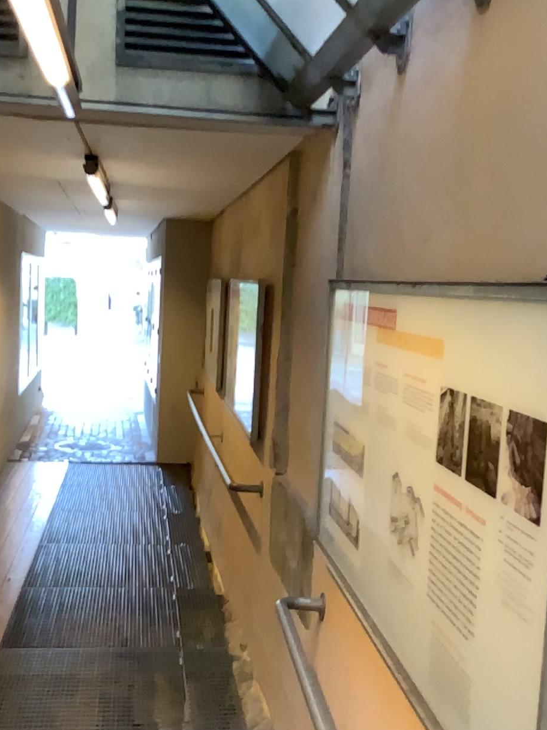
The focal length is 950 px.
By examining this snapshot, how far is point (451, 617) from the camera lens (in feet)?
5.99

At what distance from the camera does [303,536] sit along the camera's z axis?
3.99m

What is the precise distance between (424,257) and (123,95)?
1.87 metres

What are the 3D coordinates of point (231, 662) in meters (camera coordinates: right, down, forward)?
(-0.21, 1.50, 4.79)

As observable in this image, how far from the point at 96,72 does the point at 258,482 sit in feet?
7.36

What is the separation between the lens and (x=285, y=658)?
4055mm

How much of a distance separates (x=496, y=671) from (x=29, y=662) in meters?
3.57

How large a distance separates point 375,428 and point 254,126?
1768 mm

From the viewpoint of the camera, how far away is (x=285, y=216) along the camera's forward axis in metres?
4.85

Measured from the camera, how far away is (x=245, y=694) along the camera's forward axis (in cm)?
447

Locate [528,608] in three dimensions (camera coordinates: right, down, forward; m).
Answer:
(0.39, 0.38, 1.47)

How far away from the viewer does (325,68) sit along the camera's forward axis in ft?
9.97

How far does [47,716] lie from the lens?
13.6ft

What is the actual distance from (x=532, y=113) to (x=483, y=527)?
738mm

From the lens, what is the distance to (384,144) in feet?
8.88

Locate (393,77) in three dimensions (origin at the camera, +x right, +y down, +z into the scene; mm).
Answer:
(326, -781, 2600)

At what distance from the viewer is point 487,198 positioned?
1.91m
